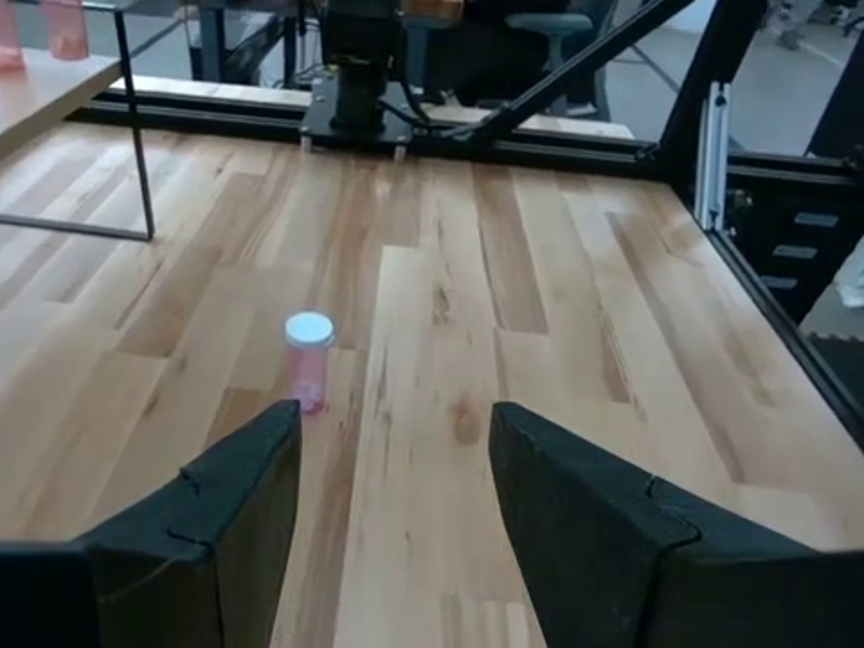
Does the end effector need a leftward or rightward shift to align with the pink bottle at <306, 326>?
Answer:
My answer: left.
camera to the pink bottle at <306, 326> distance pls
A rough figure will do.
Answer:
Around 33 cm.
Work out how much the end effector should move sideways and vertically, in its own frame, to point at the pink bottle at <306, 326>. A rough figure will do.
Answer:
It's 4 cm to the left and 6 cm down in the gripper's frame.
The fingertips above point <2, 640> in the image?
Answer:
Yes.
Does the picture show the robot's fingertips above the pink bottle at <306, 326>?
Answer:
No.
